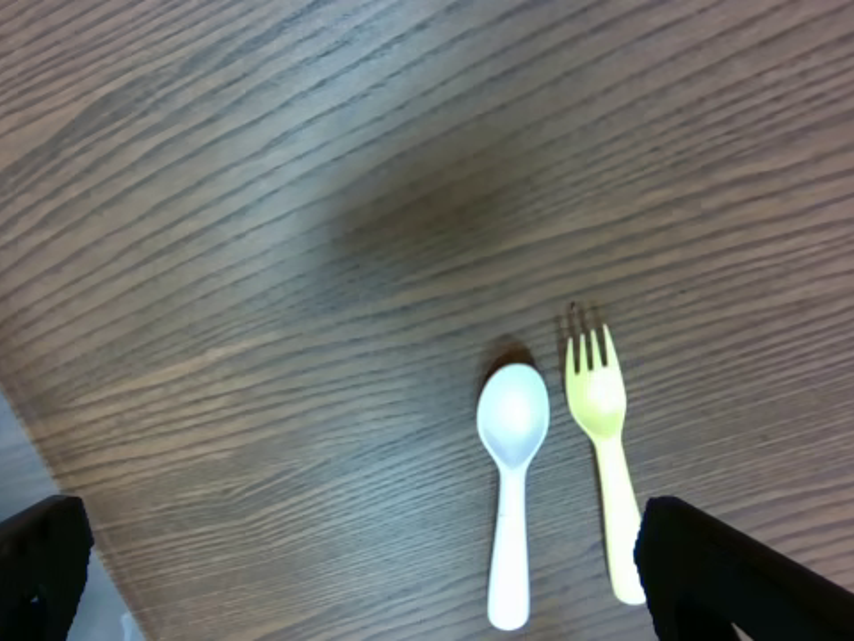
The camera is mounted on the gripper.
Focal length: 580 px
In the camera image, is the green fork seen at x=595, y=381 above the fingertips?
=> Yes.
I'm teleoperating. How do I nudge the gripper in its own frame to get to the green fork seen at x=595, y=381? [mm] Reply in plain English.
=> You'd move 107 mm to the right, 62 mm down and 152 mm forward.
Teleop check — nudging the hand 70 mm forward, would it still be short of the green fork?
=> yes
